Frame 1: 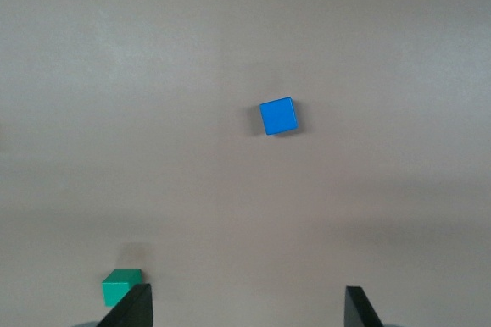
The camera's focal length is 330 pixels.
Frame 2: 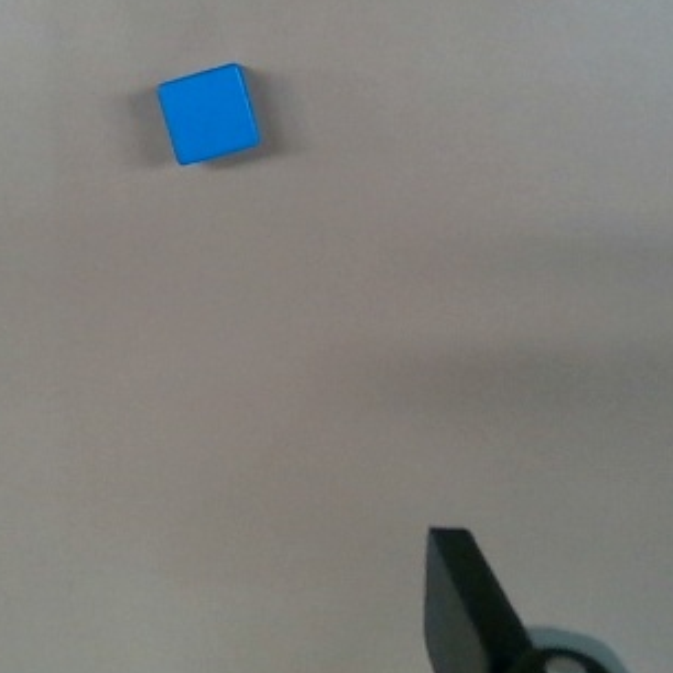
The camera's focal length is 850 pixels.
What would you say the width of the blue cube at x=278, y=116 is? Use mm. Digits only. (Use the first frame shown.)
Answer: 50
